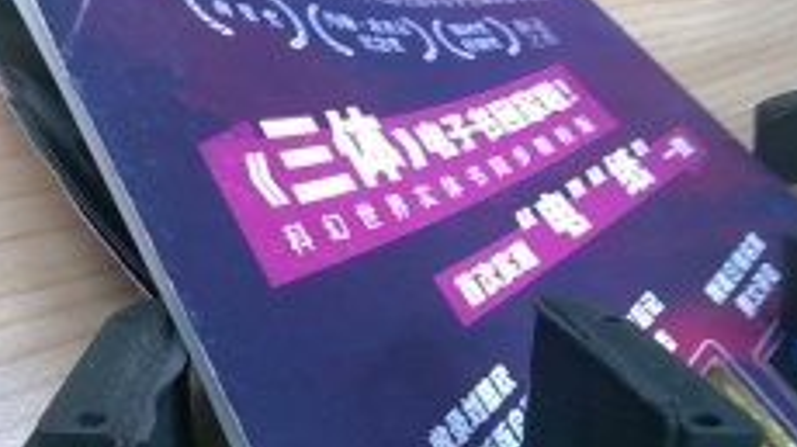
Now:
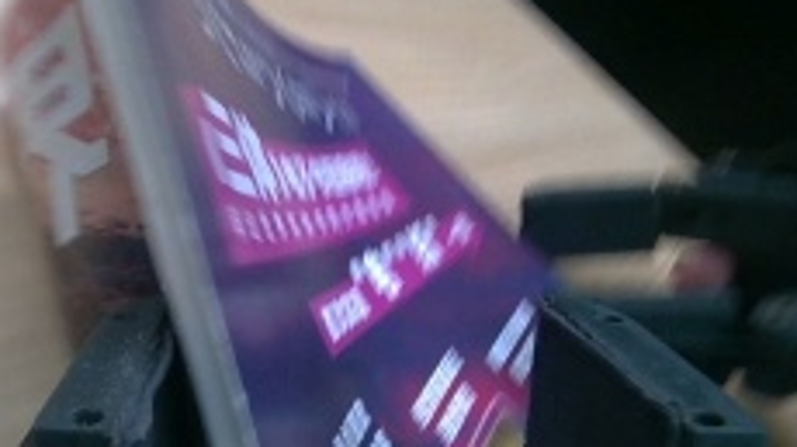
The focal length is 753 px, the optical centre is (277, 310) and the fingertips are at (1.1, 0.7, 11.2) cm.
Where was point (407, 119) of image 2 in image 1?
[617, 30]
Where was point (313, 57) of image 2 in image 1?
out of view
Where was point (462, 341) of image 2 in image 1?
[665, 281]
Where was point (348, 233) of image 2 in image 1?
[521, 176]
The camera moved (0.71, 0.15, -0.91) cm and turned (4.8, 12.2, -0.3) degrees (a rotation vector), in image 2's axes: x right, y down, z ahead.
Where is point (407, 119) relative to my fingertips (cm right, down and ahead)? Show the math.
In image 1: (617, 30)
Lens distortion: small, but the shift is too small to rely on once the turn is undone
Depth ~ 24.6 cm
Right of the camera = (x - centre x) * depth / focal length = (407 - 277) * 24.6 / 753 = 4.2 cm
Down from the camera = (y - centre y) * depth / focal length = (119 - 310) * 24.6 / 753 = -6.2 cm
Offset = (right, down, depth) - fingertips = (4.2, -6.2, 24.6) - (1.1, 0.7, 11.2) = (3.1, -6.9, 13.4) cm
Between the fingers? no
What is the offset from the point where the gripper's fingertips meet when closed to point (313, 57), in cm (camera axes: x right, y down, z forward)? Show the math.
In image 1: out of view, so can't triangulate
Depth ~ 22.6 cm
Right of the camera = (x - centre x) * depth / focal length = (313 - 277) * 22.6 / 753 = 1.1 cm
Down from the camera = (y - centre y) * depth / focal length = (57 - 310) * 22.6 / 753 = -7.6 cm
Offset = (right, down, depth) - fingertips = (1.1, -7.6, 22.6) - (1.1, 0.7, 11.2) = (0.0, -8.3, 11.4) cm
Between the fingers? no
